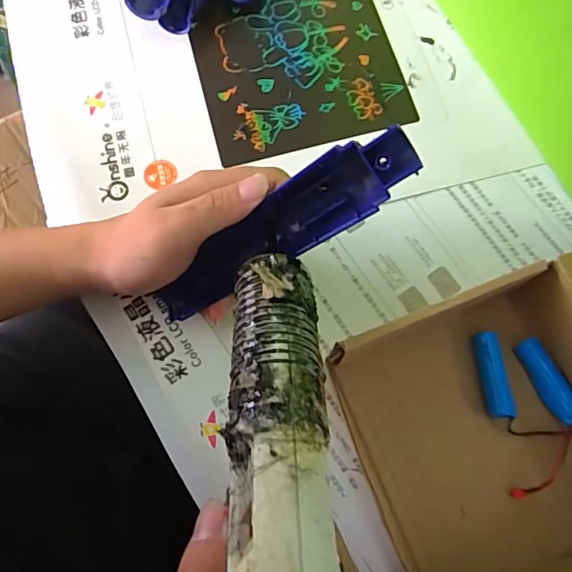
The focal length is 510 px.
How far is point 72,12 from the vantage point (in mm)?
388

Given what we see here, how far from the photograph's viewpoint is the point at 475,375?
1.056 ft

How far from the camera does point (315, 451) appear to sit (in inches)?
7.01

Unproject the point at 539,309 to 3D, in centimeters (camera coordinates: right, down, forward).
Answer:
(15.6, 1.4, 31.1)

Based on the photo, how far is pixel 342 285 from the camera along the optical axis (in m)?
0.34

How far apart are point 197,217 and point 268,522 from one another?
0.15 m

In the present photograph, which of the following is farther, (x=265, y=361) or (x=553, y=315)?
(x=553, y=315)

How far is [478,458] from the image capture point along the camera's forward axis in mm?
309

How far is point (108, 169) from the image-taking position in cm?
35.3

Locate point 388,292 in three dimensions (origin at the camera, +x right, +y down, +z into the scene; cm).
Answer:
(6.8, 0.5, 33.5)

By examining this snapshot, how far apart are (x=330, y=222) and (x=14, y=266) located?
0.18 m

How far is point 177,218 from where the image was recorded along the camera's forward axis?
258 millimetres

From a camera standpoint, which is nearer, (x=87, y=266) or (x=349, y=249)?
(x=87, y=266)

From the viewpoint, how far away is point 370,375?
12.43 inches

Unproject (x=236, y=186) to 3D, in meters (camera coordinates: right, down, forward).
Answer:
(-0.025, -0.052, 0.262)

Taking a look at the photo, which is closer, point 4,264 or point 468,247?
point 4,264

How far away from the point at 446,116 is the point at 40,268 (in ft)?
0.96

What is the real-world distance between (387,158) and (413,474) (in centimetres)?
18.6

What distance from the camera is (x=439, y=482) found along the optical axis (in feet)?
1.00

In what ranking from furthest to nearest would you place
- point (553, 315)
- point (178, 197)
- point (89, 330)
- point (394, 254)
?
point (89, 330), point (394, 254), point (553, 315), point (178, 197)

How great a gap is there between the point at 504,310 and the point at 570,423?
0.250 feet

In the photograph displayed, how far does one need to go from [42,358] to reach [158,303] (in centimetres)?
15.2

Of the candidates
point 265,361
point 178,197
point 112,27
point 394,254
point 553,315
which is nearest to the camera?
point 265,361
